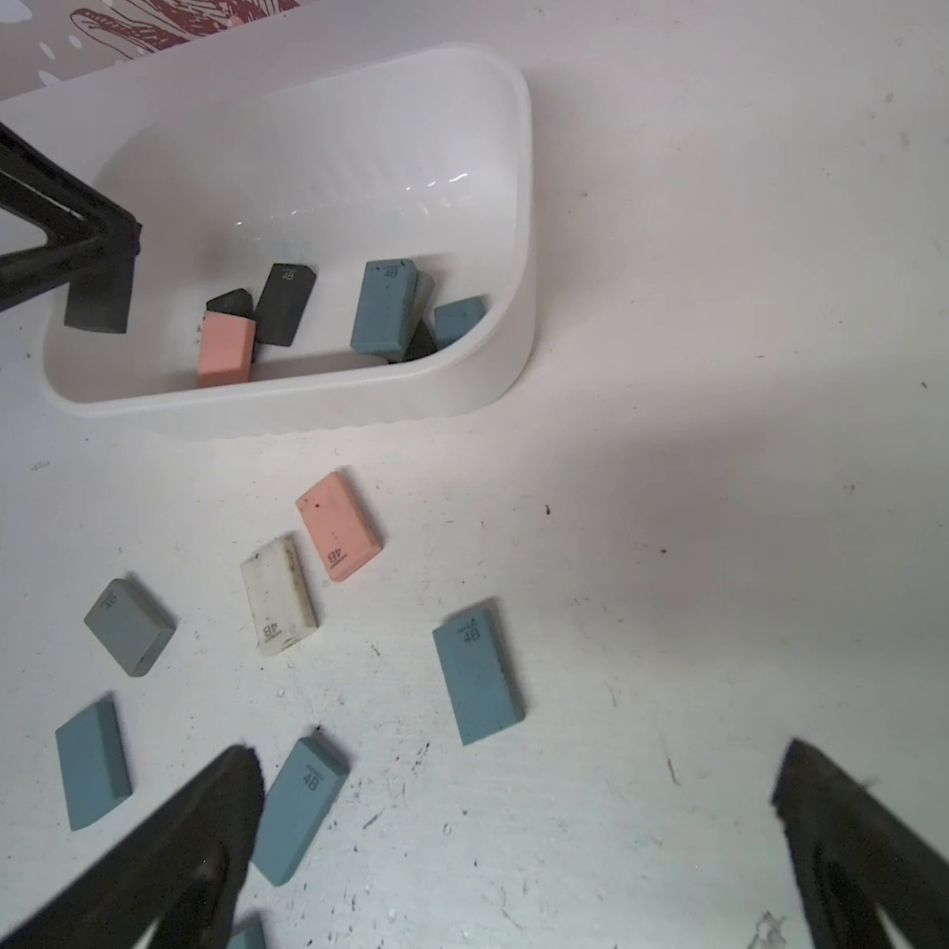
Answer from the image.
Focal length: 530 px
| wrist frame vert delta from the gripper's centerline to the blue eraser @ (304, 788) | down by 11.9 cm |
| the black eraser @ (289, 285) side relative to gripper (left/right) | left |
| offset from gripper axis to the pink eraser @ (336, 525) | left by 8.7 cm, then down by 4.6 cm |
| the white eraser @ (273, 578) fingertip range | 19.4 cm |
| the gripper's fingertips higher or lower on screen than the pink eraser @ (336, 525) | lower |
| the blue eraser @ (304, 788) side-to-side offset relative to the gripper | left by 8.8 cm |
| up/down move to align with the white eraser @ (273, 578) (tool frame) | down by 6.7 cm |
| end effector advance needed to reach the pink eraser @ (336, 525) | 15.1 cm |
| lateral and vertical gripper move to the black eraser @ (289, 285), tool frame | left by 13.2 cm, then up by 4.0 cm |
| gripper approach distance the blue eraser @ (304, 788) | 7.7 cm |
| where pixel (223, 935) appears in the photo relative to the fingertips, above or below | below |
